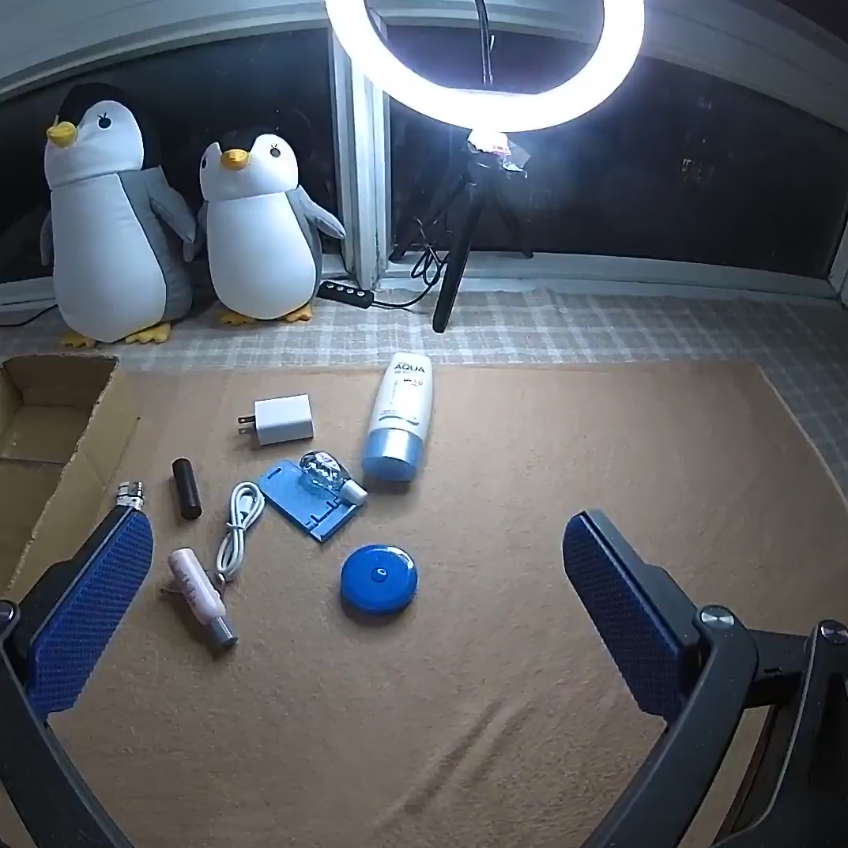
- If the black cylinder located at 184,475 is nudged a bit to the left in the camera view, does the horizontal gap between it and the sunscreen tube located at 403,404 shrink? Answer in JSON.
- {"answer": "no"}
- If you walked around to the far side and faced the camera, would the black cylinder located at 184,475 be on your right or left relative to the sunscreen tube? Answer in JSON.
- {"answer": "right"}
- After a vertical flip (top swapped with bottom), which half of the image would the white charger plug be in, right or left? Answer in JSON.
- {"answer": "left"}
